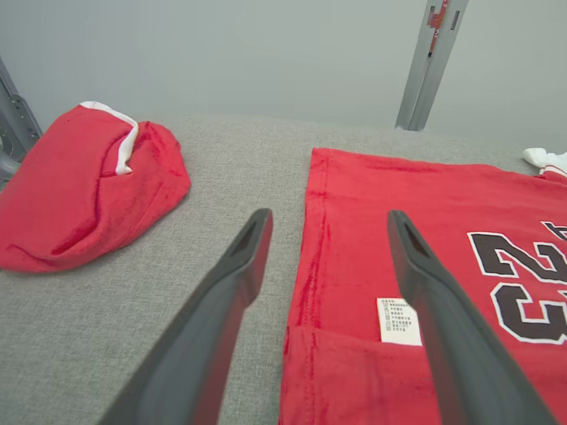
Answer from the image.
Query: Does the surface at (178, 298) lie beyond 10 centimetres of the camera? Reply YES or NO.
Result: YES.
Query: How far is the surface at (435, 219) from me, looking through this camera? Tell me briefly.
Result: Around 24.4 centimetres.
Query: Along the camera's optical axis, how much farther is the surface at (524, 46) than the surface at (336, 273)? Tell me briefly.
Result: 32.3 centimetres.
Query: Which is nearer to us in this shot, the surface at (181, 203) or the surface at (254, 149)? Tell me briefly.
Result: The surface at (181, 203) is closer.
